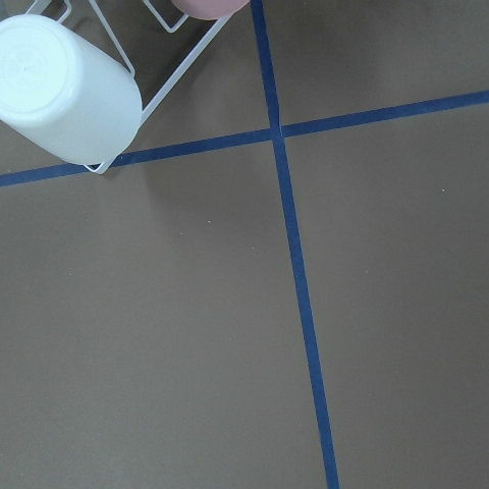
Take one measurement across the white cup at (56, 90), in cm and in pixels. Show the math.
True span ≈ 6.0 cm
Edges: (26, 137), (88, 43)
Span in pixels = √((88 − 26)² + (137 − 43)²) = 113 px
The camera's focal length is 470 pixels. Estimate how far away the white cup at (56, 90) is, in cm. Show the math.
Depth = focal length × true span / span in pixels = 470 × 6.0 / 113 = 25.0 cm
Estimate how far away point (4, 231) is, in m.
0.402
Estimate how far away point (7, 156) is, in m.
0.400
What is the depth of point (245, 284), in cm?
39.3
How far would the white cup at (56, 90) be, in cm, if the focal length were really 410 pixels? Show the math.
Depth = focal length × true span / span in pixels = 410 × 6.0 / 113 = 21.8 cm
